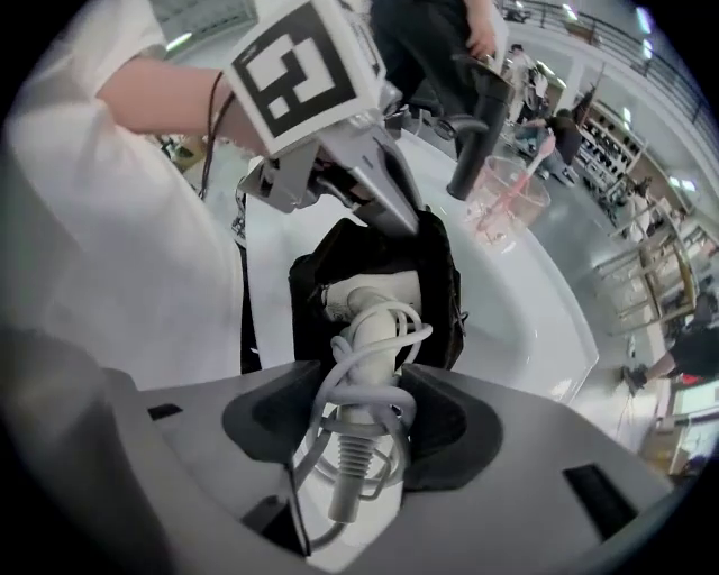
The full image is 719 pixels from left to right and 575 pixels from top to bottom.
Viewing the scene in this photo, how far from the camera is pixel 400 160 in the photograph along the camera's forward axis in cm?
13.1

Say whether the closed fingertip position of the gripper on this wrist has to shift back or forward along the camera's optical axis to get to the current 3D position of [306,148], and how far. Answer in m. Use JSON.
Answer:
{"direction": "back", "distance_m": 0.034}

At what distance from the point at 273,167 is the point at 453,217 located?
0.784ft

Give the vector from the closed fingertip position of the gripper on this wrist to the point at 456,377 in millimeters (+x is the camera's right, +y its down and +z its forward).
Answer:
(49, -10, -42)

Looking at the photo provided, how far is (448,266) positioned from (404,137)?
1.324 feet

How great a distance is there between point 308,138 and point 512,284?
10.05 inches

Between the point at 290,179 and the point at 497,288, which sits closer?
the point at 290,179

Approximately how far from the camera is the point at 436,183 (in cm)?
25.9

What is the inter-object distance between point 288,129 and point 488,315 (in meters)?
0.285

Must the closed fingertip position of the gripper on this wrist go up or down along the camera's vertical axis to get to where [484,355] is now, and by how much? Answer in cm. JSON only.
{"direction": "down", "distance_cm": 4.8}

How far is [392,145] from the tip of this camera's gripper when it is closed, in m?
0.179

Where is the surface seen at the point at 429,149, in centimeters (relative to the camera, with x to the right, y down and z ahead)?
(14.9, -28.8, 30.2)

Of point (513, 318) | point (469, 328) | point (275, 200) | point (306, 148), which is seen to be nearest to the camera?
point (306, 148)

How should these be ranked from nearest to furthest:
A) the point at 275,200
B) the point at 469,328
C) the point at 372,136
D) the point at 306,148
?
the point at 306,148 < the point at 372,136 < the point at 275,200 < the point at 469,328

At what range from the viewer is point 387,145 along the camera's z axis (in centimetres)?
11.9

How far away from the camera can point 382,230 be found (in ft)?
0.460

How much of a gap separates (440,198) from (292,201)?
8.94 inches

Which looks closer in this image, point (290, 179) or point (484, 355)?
point (290, 179)

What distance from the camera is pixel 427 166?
0.921ft

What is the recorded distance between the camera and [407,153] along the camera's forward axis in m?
0.308

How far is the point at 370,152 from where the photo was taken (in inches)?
3.96

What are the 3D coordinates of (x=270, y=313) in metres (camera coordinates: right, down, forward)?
(-0.101, 0.036, 0.174)

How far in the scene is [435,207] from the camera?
0.804 feet

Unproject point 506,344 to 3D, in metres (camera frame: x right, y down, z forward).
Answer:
(0.186, 0.081, 0.173)

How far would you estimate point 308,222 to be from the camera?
0.745 feet

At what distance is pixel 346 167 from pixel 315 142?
0.022 meters
